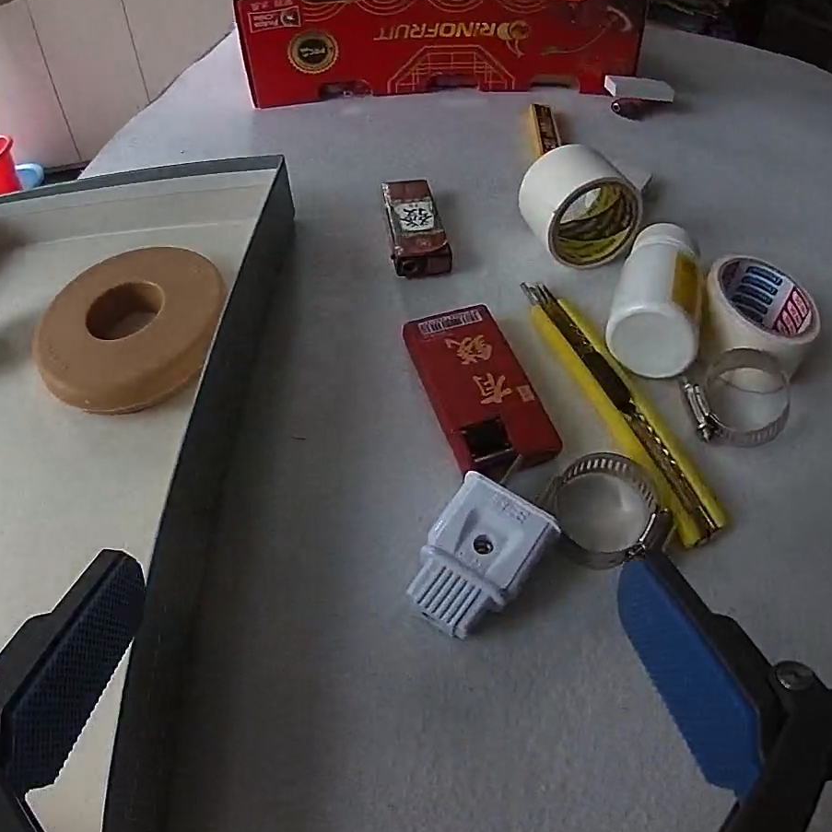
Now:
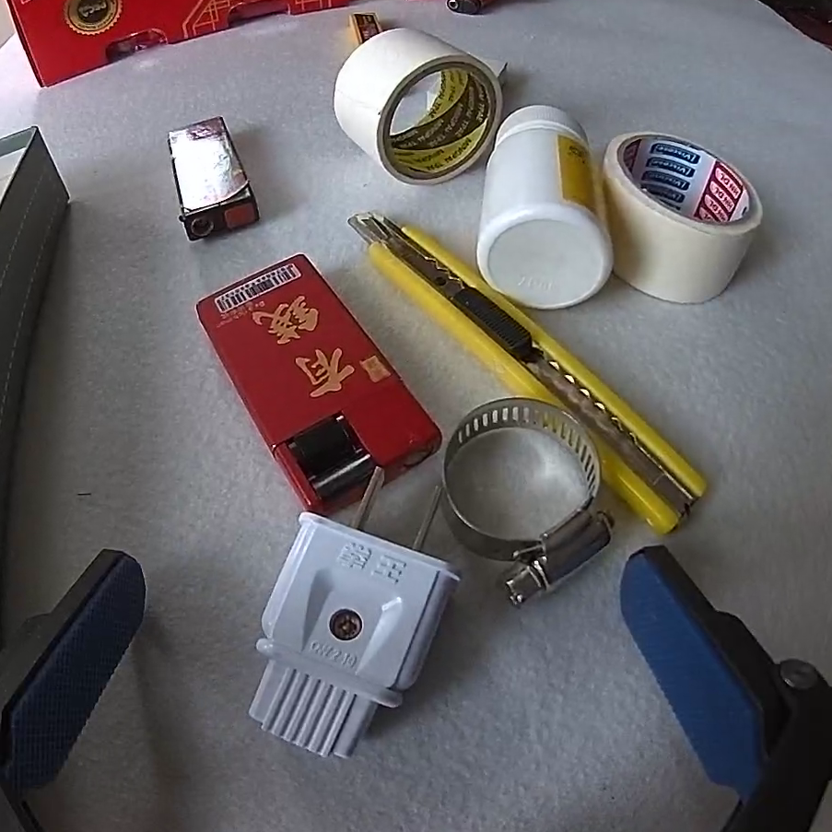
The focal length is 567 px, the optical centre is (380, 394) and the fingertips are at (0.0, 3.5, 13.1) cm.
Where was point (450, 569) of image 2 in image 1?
[556, 523]
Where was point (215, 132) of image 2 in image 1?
[421, 193]
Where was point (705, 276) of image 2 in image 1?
[767, 372]
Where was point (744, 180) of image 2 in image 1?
[812, 303]
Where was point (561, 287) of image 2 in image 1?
[659, 363]
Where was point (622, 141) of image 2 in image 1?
[724, 261]
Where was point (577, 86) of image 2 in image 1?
[704, 200]
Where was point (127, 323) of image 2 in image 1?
[340, 324]
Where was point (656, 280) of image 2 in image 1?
[729, 369]
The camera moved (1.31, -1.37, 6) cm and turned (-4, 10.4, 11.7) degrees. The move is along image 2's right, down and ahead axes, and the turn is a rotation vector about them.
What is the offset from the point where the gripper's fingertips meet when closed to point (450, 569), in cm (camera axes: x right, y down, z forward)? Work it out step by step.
In image 1: (556, 523)
Lens distortion: small
Without the rotation = (556, 523) rotated by (4, -10.4, -11.7) degrees = (464, 452)
Parallax in y = 452 - 569 = -117 px
Pixels from centre = 452 - 394 = 58 px
Depth = (focal length · move down - pixels from centre · move ahead) / parallax = (567 · (-1.37) - 58 · 6) / (-117) = (-776.79 - 348) / (-117) = -1124.79 / (-117) = 9.6 cm
Right of the camera = (x - centre x) · depth / focal length = (450 - 380) · 9.6 / 567 = 1.2 cm
Down from the camera = (y - centre y) · depth / focal length = (569 - 394) · 9.6 / 567 = 3.0 cm
Offset = (right, down, depth) - fingertips = (1.2, 3.0, 9.6) - (0.0, 3.5, 13.1) = (1.2, -0.5, -3.5) cm
Between the fingers? maybe
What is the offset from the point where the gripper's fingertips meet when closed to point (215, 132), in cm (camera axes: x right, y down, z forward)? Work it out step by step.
In image 1: (421, 193)
Lens distortion: too large to triangulate
Estimated depth ≈ 18.8 cm
Right of the camera ≈ -6.1 cm
Down from the camera ≈ -9.7 cm
Offset = (right, down, depth) - fingertips = (-6.1, -9.7, 18.8) - (0.0, 3.5, 13.1) = (-6.1, -13.2, 5.7) cm
Between the fingers? no
